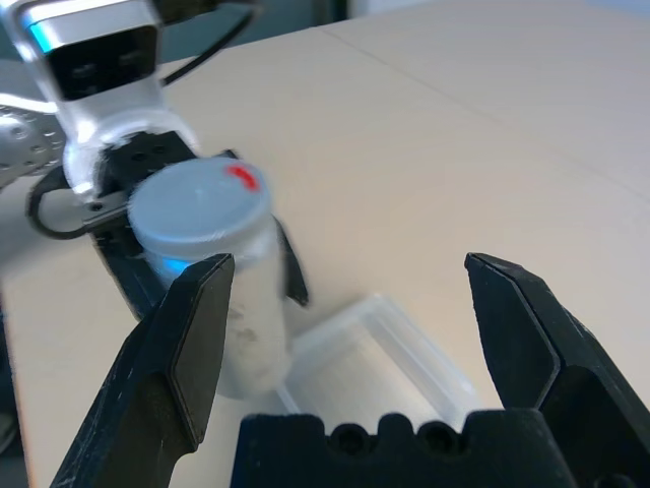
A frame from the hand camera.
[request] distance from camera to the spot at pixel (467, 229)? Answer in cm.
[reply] Around 39.7 centimeters.
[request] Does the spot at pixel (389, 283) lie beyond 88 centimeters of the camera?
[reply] No
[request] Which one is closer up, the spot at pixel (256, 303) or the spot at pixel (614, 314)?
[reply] Closer: the spot at pixel (256, 303)
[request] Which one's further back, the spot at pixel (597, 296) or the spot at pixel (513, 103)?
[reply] The spot at pixel (513, 103) is deeper.
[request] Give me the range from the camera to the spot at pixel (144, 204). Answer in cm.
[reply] Approximately 13.5 centimeters.
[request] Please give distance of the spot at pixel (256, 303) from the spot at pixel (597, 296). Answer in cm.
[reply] About 32.3 centimeters apart.
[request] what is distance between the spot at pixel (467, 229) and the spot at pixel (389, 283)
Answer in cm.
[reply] I get 10.6 centimeters.
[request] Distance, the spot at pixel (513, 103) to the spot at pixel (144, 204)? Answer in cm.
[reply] Just about 57.6 centimeters.
